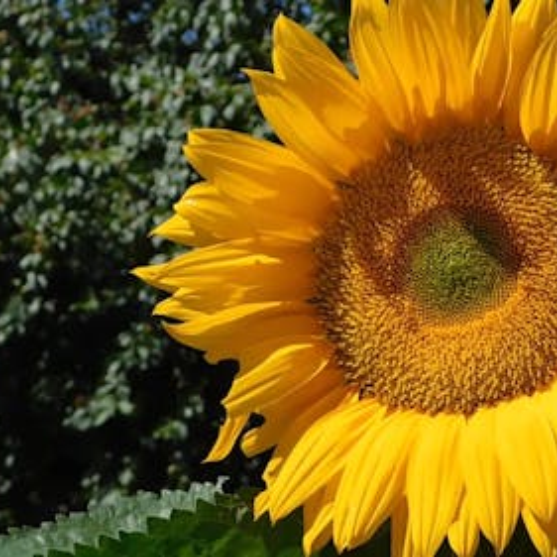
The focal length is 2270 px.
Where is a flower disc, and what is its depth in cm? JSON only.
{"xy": [458, 274], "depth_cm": 95.6}
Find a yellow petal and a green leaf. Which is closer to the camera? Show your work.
Yellow petal: at (244, 328), depth ~ 90.7 cm
Green leaf: at (98, 524), depth ~ 104.4 cm
Depths: 90.7 < 104.4
Closer: yellow petal
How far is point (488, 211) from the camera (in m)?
0.940
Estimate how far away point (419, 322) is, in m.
0.944
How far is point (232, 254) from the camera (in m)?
0.904
